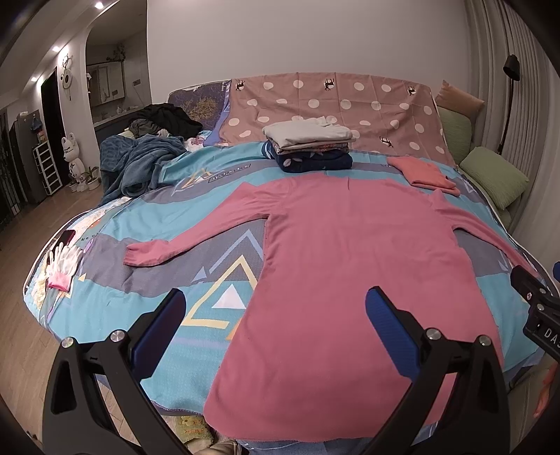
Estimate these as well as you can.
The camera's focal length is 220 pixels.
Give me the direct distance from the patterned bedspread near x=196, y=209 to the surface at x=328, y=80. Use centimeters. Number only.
125.3

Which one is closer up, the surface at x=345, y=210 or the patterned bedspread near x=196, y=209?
surface at x=345, y=210

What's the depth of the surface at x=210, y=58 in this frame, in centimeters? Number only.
123.2

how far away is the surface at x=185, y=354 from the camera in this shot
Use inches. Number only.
7.3

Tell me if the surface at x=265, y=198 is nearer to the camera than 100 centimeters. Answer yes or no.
yes

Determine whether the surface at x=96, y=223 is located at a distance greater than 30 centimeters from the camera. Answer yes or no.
yes

